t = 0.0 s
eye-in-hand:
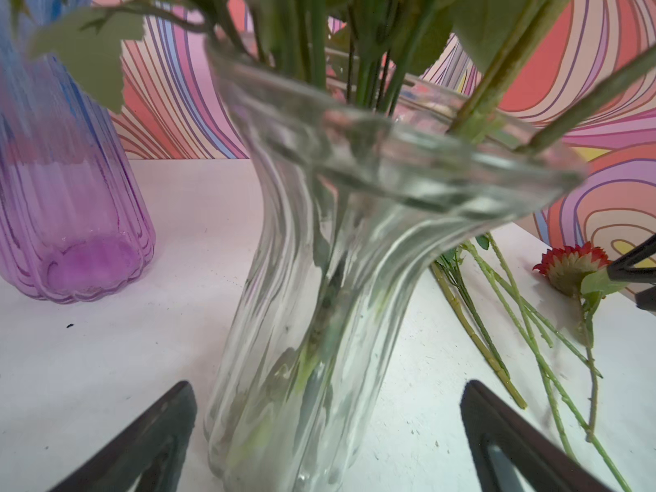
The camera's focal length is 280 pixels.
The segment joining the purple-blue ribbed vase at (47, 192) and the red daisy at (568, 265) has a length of 596 millimeters.
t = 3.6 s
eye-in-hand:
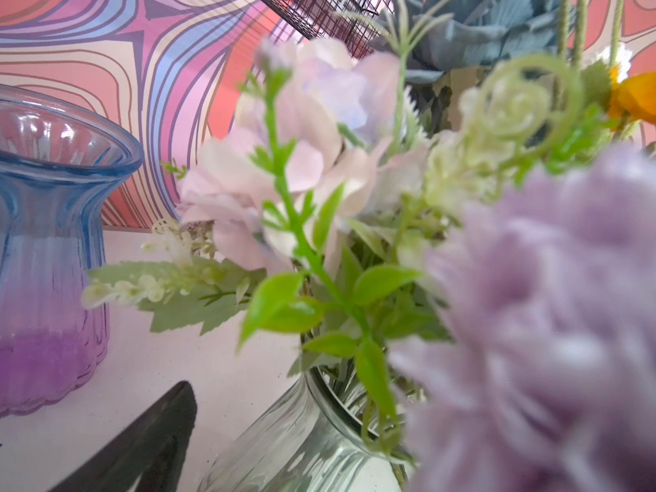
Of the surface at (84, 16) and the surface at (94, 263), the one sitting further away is the surface at (84, 16).
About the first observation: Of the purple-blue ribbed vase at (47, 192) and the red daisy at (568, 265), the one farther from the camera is the red daisy.
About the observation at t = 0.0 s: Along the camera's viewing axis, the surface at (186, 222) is 342 millimeters out.
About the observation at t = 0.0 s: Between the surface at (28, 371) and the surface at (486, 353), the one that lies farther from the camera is the surface at (486, 353).
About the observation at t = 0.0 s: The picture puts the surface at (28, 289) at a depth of 216 millimeters.
